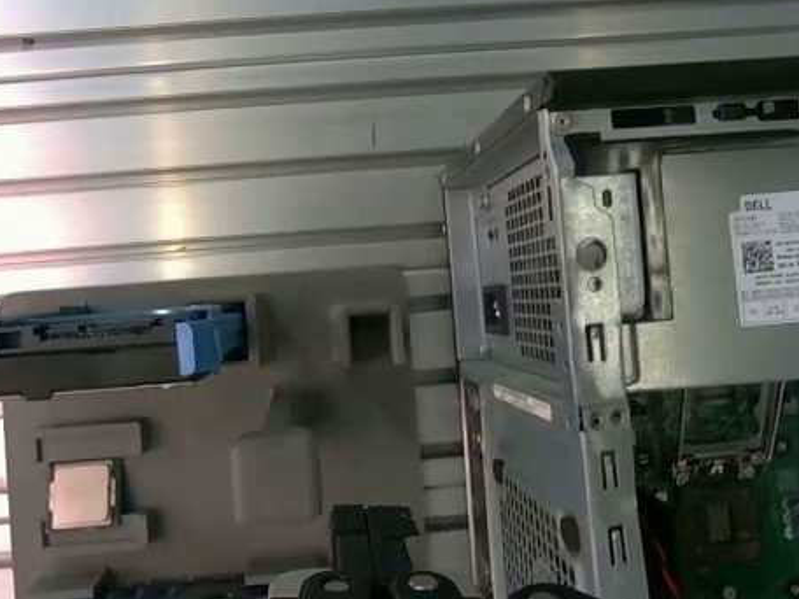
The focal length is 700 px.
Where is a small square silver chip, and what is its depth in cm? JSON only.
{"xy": [83, 486], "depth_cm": 35.5}
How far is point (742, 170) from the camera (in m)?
0.22
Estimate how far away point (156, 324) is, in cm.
22.4
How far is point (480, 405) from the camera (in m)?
0.32
